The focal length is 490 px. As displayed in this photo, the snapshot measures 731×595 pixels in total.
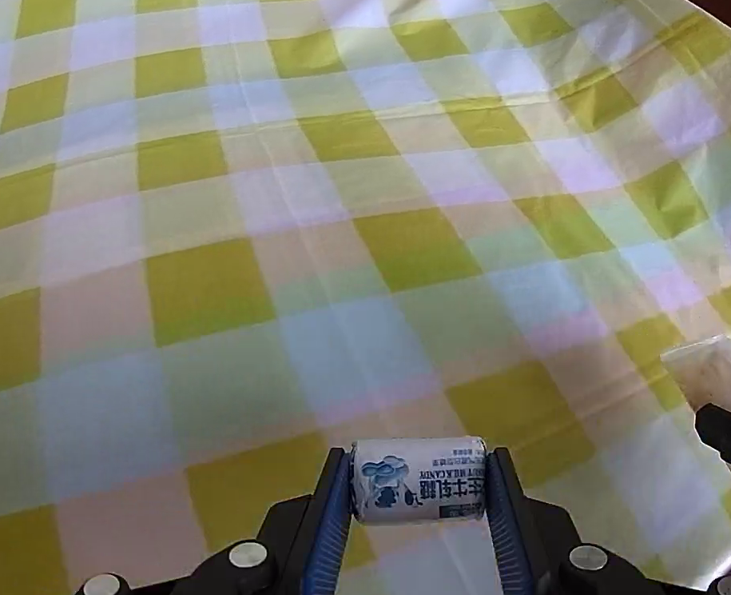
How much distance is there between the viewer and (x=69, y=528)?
0.477 feet

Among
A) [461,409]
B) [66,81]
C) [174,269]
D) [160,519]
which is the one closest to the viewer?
[160,519]

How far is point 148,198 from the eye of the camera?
261 mm

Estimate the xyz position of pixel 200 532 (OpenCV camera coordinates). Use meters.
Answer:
(-0.062, 0.082, 0.156)

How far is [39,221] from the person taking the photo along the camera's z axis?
23.9 cm

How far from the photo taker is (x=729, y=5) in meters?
1.026

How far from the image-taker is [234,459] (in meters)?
0.177

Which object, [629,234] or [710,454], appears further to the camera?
[629,234]

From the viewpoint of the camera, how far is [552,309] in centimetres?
25.5

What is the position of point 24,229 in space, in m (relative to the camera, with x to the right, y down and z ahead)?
(-0.198, -0.044, 0.234)

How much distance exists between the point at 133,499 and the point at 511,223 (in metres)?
0.256

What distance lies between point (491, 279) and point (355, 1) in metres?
0.318

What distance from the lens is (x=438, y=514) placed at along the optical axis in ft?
0.356

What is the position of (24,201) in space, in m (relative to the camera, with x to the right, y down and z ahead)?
(-0.211, -0.063, 0.246)

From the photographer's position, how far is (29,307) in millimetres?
202

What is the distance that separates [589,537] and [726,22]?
167.5 centimetres

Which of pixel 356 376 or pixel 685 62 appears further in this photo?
pixel 685 62

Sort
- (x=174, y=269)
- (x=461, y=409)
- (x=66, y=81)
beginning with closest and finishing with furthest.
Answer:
(x=461, y=409)
(x=174, y=269)
(x=66, y=81)

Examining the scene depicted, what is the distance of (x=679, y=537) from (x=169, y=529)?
0.221 metres

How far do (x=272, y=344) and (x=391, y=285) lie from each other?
0.068m

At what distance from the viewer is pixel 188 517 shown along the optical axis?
158 millimetres

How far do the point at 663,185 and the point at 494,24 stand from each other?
223 mm

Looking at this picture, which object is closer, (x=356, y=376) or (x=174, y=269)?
(x=356, y=376)
